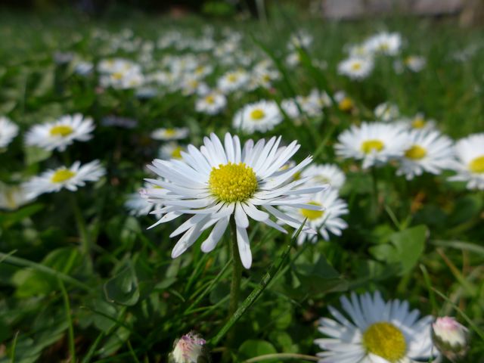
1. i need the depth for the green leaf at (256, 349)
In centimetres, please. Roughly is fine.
10 centimetres.
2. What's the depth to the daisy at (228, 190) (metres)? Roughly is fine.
0.09 metres.
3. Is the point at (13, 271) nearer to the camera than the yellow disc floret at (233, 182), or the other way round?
The yellow disc floret at (233, 182).
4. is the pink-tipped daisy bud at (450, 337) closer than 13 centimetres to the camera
Yes.
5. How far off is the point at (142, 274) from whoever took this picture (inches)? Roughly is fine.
4 inches.
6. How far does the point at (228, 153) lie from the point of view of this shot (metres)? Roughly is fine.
0.10 metres.
